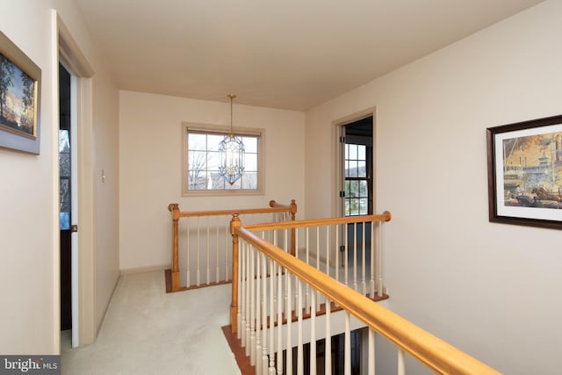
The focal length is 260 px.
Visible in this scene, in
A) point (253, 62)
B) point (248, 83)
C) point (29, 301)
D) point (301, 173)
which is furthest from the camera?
point (301, 173)

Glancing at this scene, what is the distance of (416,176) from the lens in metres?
2.63

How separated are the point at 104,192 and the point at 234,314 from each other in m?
1.66

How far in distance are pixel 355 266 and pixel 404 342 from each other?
2158 millimetres

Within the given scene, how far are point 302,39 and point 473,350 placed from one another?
3.00 meters

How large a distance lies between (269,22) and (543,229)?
8.16ft

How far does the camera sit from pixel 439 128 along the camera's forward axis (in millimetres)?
2422

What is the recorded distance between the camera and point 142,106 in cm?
352

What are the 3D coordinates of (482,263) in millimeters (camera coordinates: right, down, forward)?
(1643, 616, 2117)

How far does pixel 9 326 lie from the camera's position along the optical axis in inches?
38.5

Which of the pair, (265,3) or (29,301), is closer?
(29,301)

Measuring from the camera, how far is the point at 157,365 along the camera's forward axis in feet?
5.79

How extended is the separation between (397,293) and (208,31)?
3.13 m

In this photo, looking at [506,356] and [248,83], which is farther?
[248,83]

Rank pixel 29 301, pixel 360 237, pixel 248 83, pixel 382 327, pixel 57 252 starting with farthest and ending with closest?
pixel 360 237
pixel 248 83
pixel 57 252
pixel 29 301
pixel 382 327

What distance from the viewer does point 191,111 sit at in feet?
12.4

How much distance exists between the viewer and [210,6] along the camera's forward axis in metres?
1.84

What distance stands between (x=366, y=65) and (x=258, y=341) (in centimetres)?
272

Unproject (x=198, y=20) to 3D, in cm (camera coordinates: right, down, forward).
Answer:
(-63, -128, 200)

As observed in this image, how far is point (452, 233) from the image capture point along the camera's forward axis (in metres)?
2.32

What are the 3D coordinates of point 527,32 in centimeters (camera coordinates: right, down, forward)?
(176, -110, 185)

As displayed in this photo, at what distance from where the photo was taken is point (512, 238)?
1.95m

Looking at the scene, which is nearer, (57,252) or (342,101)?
(57,252)
